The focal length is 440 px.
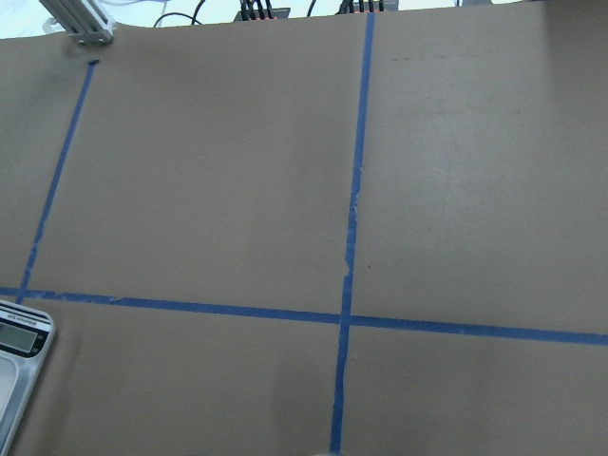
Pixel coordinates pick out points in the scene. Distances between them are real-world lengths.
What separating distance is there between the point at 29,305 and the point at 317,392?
1.182 ft

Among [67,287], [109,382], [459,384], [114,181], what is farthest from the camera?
[114,181]

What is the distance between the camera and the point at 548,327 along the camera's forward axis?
1.340 feet

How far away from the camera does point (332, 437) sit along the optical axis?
41.1cm

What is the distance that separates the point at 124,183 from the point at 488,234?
17.13 inches

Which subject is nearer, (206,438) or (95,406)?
(206,438)

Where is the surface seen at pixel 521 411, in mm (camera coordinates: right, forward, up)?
(192, 389, -165)

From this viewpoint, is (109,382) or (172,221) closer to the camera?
(109,382)

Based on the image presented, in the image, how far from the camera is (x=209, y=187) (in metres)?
0.532

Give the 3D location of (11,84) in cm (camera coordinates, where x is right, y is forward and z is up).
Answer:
(-44.5, 66.4, 21.6)

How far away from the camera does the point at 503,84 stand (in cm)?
50.4

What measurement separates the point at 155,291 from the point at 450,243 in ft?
1.075

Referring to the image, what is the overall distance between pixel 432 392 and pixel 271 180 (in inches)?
11.24

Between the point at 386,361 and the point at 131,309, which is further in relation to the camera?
the point at 131,309

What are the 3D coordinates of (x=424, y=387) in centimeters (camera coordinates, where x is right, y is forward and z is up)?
(11.1, 41.1, -15.0)

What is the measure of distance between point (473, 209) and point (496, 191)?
3.1cm

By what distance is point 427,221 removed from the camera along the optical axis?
465 mm

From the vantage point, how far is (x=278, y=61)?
0.579 m

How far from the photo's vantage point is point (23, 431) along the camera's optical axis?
0.470 metres

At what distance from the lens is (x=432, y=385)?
41.0 centimetres

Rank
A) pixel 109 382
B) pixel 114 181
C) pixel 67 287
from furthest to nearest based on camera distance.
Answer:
pixel 114 181
pixel 67 287
pixel 109 382

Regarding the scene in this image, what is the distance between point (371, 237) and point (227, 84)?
28.8 centimetres

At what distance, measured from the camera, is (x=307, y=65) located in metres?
0.568
